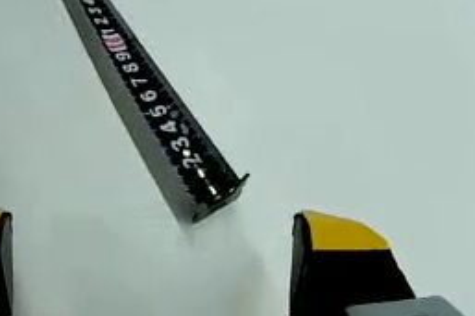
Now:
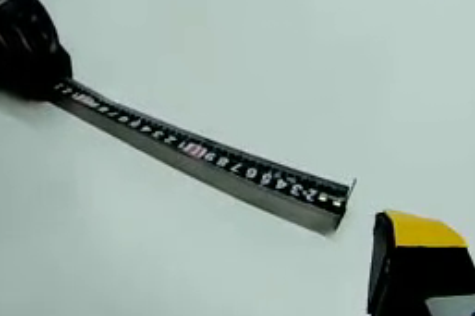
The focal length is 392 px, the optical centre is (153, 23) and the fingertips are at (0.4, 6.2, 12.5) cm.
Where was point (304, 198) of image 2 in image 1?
[179, 160]
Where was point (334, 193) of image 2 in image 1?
[218, 176]
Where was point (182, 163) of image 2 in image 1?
[93, 48]
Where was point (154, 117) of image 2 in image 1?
out of view
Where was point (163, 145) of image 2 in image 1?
[91, 23]
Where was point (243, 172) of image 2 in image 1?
[139, 90]
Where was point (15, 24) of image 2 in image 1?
out of view
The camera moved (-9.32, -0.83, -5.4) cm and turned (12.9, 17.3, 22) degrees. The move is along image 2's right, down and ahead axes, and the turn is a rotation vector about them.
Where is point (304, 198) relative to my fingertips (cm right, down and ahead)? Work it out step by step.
Same point in image 1: (179, 160)
Lens distortion: too large to triangulate
Depth ≈ 19.6 cm
Right of the camera ≈ 8.6 cm
Down from the camera ≈ 10.0 cm
From the fingertips = (right, down, depth) - fingertips = (8.6, 10.0, 19.6) - (0.4, 6.2, 12.5) = (8.2, 3.8, 7.1) cm
Between the fingers? no
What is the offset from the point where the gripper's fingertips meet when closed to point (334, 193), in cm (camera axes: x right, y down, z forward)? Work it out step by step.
Same point in image 1: (218, 176)
Lens distortion: too large to triangulate
Depth ≈ 19.3 cm
Right of the camera ≈ 10.3 cm
Down from the camera ≈ 9.7 cm
From the fingertips = (right, down, depth) - fingertips = (10.3, 9.7, 19.3) - (0.4, 6.2, 12.5) = (9.9, 3.5, 6.8) cm
Between the fingers? no
